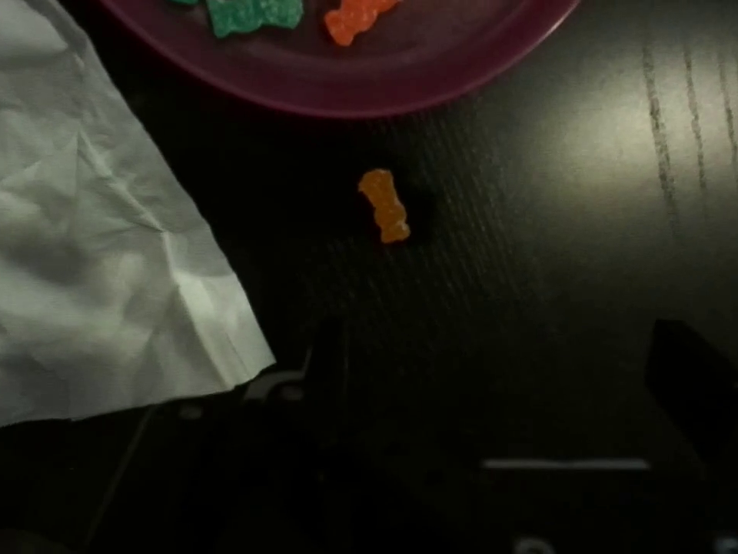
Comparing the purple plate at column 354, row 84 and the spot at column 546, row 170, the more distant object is the spot at column 546, row 170.
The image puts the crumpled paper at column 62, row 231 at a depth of 20.6 cm.
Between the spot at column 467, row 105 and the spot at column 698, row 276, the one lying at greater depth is the spot at column 698, row 276.
